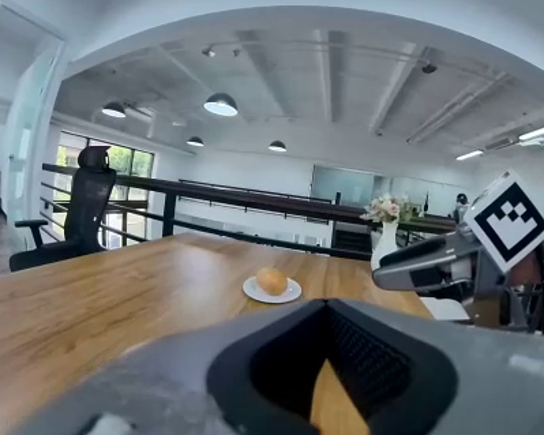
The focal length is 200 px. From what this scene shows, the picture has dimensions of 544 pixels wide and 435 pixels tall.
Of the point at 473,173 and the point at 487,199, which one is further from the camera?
the point at 473,173

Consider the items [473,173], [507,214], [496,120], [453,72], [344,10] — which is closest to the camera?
[507,214]

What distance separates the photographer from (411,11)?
661mm

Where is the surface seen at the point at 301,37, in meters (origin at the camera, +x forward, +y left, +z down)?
(2.703, -0.367, -3.032)

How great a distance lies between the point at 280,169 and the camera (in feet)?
20.739

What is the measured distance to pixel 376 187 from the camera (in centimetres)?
564.8

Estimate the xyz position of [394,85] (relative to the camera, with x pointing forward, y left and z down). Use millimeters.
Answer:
(3032, -2306, -2586)

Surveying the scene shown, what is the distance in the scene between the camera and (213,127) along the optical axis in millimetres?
6817

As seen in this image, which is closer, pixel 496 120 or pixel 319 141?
pixel 496 120

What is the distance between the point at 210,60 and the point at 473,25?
455.7 cm

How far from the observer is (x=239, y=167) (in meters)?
6.656

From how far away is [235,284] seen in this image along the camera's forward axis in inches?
23.27

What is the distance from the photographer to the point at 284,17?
0.961 meters

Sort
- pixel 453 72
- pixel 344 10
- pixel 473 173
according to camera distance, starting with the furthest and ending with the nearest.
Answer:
pixel 473 173
pixel 453 72
pixel 344 10

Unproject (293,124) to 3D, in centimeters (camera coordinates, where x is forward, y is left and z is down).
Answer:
(614.9, -62.3, -296.1)

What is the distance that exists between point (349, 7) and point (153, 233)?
703.9 cm

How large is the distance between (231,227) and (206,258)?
6330 millimetres

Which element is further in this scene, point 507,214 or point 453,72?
point 453,72

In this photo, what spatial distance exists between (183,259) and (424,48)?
12.595 feet

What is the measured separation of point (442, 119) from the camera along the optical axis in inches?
133.95

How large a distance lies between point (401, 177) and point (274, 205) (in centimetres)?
591.6

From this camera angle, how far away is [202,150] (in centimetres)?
698.3

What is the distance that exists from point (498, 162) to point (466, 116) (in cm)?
241.2
